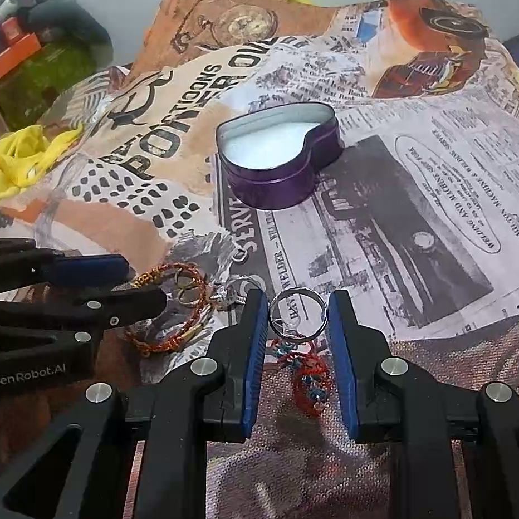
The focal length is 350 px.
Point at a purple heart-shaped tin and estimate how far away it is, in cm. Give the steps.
Location: (274, 151)
Endpoints: (224, 171), (340, 141)
Span in pixels = sqrt((340 - 224)^2 + (171 - 141)^2) = 120 px
Actual span: about 9.3 cm
Depth = focal length * actual span / span in pixels = 350 * 9.3 / 120 = 27.1 cm
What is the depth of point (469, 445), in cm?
6.0
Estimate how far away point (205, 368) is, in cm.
7.7
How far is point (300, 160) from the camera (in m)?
0.23
